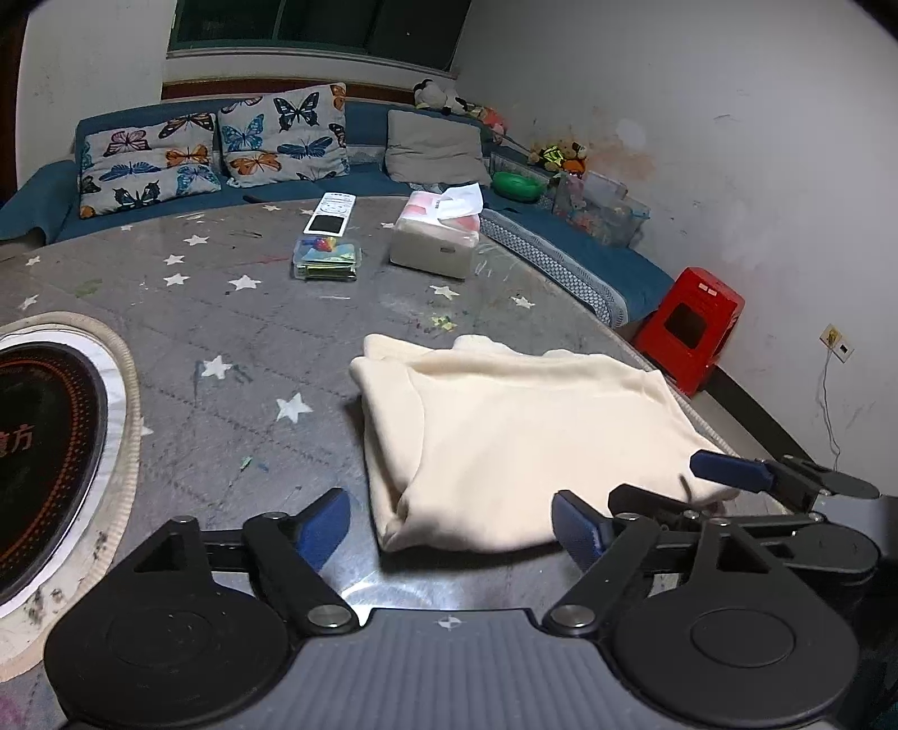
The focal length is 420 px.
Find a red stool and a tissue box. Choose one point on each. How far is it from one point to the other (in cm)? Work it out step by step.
Red stool: at (684, 338), depth: about 156.1 cm
Tissue box: at (425, 242), depth: about 41.1 cm
Gap in the image plane: about 101.6 cm
Depth gap = 156.1 - 41.1 = 115.0 cm
Distance = sqrt(gap in the image plane^2 + depth gap^2) = sqrt(101.6^2 + 115.0^2) = 153.5 cm
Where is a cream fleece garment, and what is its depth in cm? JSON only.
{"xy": [478, 429], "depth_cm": 23.9}
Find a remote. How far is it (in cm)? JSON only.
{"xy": [331, 214], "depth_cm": 46.8}
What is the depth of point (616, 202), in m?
1.737
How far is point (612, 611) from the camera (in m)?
0.061
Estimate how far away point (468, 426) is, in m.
0.240
